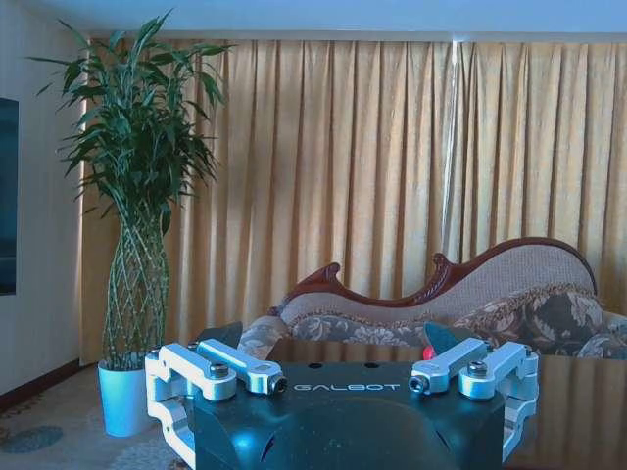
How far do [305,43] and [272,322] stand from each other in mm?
1868

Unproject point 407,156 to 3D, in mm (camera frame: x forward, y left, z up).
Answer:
(2554, -611, 558)

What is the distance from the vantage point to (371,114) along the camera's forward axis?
2560mm

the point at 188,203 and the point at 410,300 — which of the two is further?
the point at 188,203

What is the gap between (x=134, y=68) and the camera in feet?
6.22

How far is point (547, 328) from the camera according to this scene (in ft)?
5.60

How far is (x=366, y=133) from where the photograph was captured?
8.423 feet

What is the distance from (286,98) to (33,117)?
1521 millimetres

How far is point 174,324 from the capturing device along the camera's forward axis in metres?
2.67

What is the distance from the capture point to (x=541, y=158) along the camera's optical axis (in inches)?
99.49

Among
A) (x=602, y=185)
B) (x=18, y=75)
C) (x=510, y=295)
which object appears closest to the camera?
(x=510, y=295)

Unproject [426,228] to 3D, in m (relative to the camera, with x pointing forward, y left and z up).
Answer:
(2.534, -0.735, 0.076)

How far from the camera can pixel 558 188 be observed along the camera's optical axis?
2.52m

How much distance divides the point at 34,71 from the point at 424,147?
7.886 feet

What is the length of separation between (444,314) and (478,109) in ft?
4.74

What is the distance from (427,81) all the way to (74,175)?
2.42m

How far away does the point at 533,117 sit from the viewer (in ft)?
8.30

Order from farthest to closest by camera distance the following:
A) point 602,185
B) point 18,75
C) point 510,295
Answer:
point 602,185
point 18,75
point 510,295

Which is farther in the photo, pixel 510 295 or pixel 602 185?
pixel 602 185

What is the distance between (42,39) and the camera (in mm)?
2272

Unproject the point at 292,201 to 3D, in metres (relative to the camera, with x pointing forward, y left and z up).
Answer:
(2.634, 0.153, 0.266)

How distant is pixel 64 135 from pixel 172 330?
146.1 centimetres
